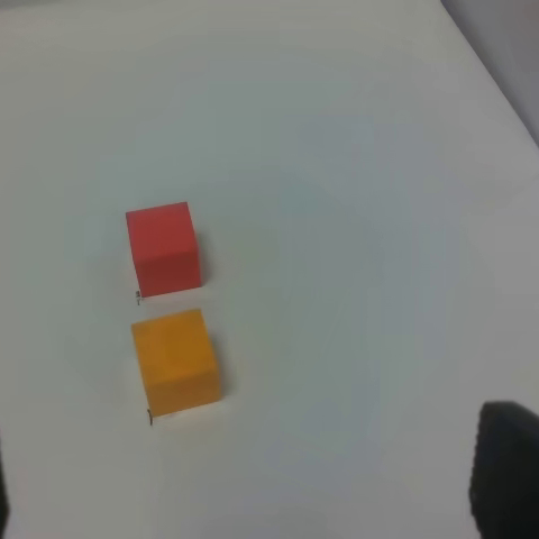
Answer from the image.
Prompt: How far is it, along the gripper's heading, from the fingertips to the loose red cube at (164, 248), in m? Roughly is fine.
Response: 0.29 meters in the pointing direction.

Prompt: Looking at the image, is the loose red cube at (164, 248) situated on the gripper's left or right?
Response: That's left.

